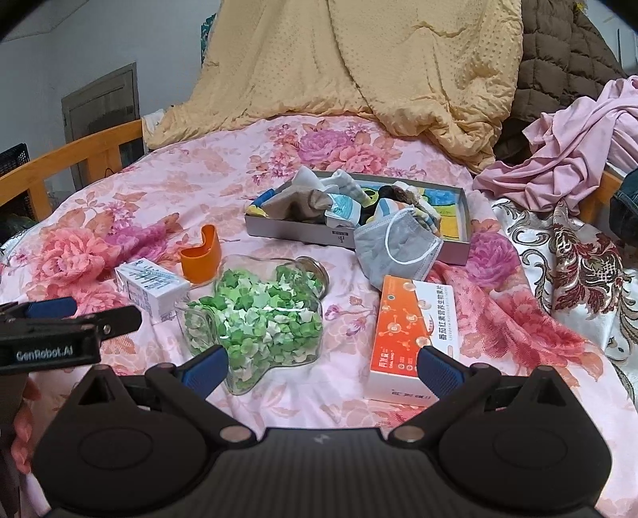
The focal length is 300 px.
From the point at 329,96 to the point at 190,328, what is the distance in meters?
0.73

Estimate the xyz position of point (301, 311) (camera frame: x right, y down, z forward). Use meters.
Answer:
(-0.020, 0.032, 0.267)

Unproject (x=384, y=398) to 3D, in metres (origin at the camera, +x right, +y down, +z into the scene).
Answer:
(0.052, 0.103, 0.232)

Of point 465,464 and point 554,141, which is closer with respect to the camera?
point 465,464

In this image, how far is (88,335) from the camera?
0.394 ft

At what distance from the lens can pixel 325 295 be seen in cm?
34.0

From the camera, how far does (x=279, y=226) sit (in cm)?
45.1

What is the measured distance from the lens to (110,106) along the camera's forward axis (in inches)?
49.37

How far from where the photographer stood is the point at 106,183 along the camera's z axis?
42.1cm

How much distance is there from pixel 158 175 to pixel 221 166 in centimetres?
17.7

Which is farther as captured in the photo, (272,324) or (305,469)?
(272,324)

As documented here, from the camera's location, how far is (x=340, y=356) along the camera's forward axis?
0.27 meters

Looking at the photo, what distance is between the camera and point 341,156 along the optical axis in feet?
2.22

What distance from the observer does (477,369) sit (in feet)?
0.28

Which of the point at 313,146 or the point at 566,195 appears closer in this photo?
the point at 566,195

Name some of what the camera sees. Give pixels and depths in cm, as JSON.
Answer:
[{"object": "carton", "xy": [154, 287], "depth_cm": 30.1}, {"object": "grey mask", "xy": [399, 247], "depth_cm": 32.4}, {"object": "jar", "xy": [259, 319], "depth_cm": 26.2}, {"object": "yellow quilt", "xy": [359, 68], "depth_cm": 73.5}, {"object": "orange box", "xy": [407, 335], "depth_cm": 24.6}, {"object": "shallow grey tray", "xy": [303, 231], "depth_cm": 43.9}]

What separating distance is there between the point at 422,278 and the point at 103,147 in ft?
2.64

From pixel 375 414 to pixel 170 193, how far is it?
0.51 m
